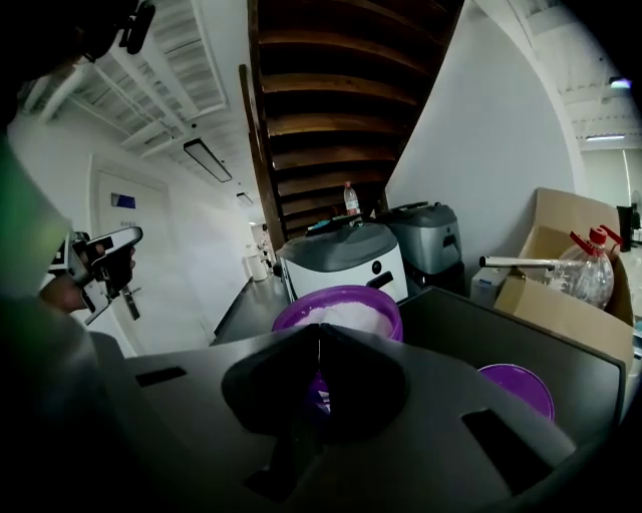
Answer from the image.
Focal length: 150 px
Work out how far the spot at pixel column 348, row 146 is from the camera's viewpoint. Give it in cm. approx. 113.5 centimetres
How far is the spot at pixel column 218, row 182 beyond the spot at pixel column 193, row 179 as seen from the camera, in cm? approx. 74.9 centimetres
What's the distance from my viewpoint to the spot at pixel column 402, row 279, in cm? approx. 64.7 centimetres
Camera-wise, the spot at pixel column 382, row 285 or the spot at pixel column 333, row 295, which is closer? the spot at pixel column 333, row 295
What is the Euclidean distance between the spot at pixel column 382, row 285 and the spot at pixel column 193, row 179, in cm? approx. 317.1 centimetres
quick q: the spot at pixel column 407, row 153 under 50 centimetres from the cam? no
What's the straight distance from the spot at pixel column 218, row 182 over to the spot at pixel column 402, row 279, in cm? approx. 374.2 centimetres
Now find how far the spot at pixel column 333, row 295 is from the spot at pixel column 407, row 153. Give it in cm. approx. 156.4 centimetres
